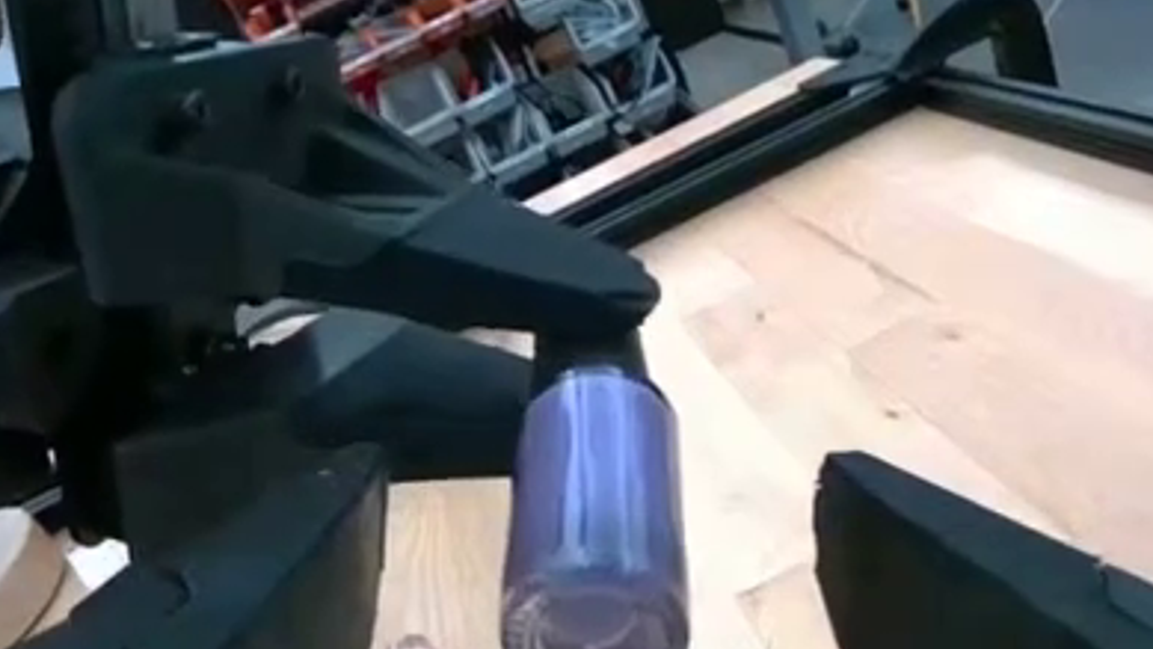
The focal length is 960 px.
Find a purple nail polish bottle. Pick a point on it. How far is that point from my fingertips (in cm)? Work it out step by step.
Where the fingertips would meet: pixel (592, 483), depth: about 10.9 cm
Purple nail polish bottle: pixel (597, 534), depth: about 8.5 cm
Ahead = object depth - fingertip depth = 8.5 - 10.9 = -2.4 cm
Right of the fingertips: about -0.2 cm
Down from the fingertips: about 0.1 cm
Straight-line distance = sqrt(ahead^2 + right^2 + down^2) = sqrt((-2.4)^2 + (-0.2)^2 + 0.1^2) = 2.4 cm
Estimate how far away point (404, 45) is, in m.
2.213
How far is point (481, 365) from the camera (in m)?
0.149
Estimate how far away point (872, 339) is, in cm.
41.1
